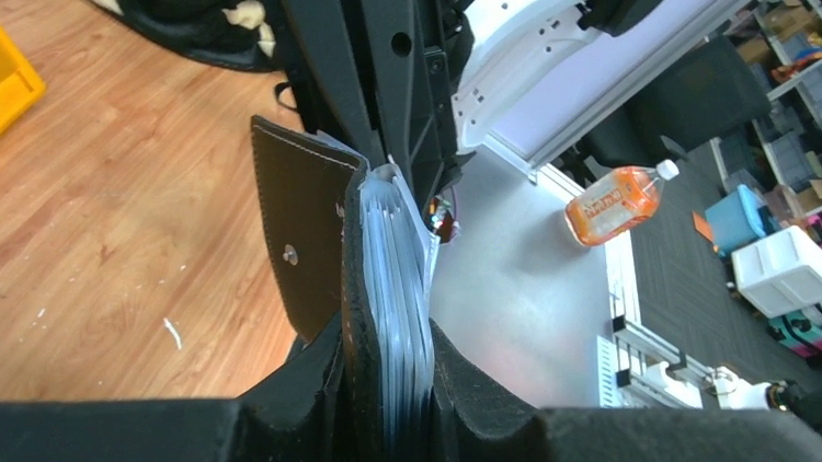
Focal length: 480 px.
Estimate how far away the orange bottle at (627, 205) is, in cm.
86.7
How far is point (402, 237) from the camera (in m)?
0.103
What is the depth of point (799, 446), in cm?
3.3
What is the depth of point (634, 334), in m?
0.837
